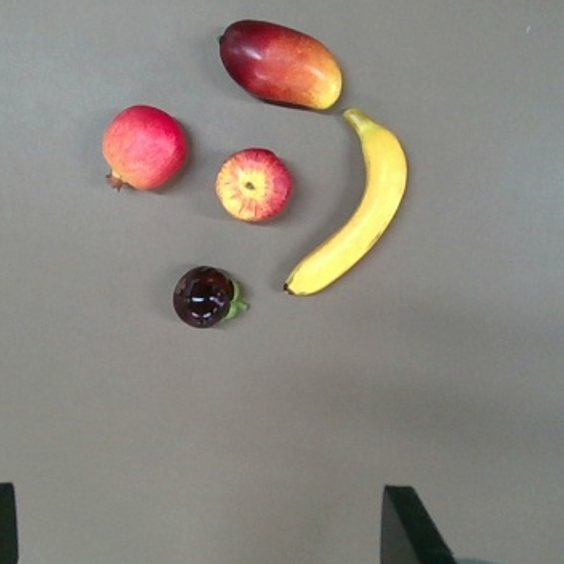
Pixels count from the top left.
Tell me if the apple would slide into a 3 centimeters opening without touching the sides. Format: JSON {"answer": false}
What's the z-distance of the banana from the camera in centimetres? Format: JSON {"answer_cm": 60.0}
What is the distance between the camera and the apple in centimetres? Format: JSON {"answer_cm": 57.4}
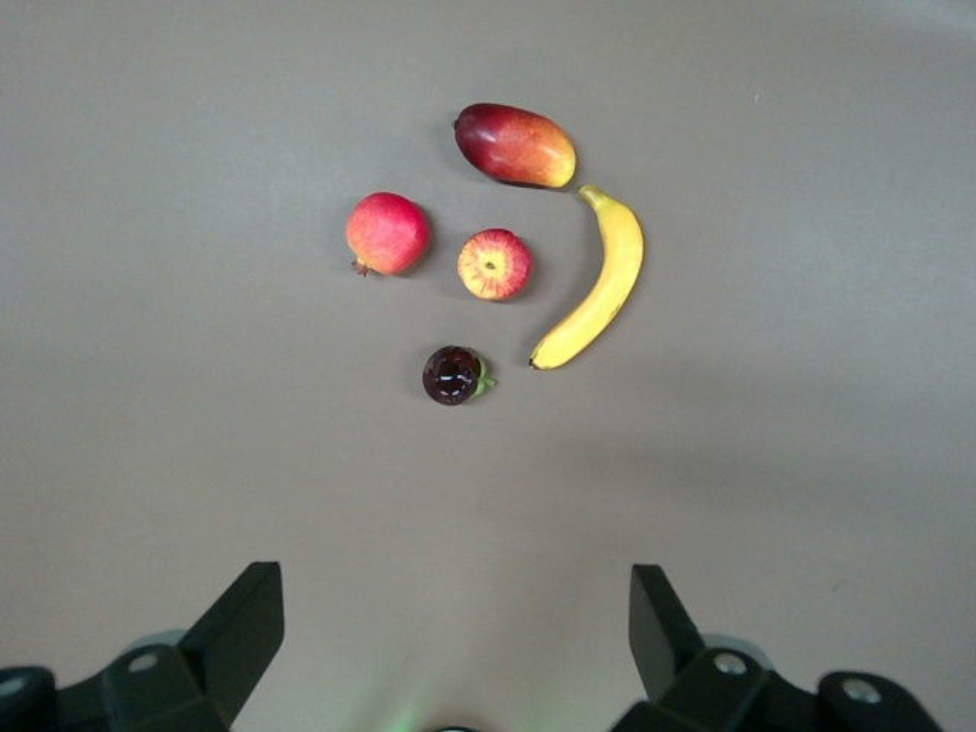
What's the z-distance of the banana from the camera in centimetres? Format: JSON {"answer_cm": 58.6}
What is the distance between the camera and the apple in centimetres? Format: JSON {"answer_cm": 56.1}
